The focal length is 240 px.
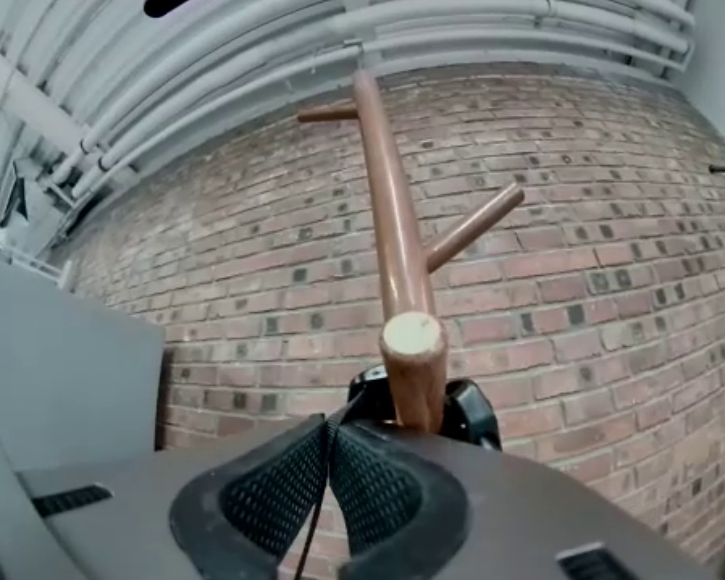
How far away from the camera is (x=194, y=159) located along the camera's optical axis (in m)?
0.966

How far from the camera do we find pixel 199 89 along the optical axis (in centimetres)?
73.0

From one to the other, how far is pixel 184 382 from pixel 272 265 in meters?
0.400

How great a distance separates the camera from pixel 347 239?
1.897ft

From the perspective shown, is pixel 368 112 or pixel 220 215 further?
pixel 220 215

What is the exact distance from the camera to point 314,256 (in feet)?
1.904

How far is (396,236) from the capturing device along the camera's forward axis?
0.163 meters

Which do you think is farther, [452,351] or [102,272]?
[102,272]

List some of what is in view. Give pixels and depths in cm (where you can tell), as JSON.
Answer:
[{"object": "strap", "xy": [307, 533]}, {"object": "peg", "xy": [412, 344], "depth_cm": 6.9}]

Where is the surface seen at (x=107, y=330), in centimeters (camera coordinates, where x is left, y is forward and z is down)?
(53.3, 34.5, 8.7)

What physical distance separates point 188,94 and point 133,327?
3.409 feet

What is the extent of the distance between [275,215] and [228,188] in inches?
12.18

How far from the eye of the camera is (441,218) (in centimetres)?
55.1

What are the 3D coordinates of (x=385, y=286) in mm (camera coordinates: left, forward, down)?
(-15, 157, -2)

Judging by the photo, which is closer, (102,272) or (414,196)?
(414,196)

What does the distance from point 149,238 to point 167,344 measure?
57.1 cm

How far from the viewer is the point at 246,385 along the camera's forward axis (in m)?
0.492

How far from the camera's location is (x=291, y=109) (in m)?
0.919
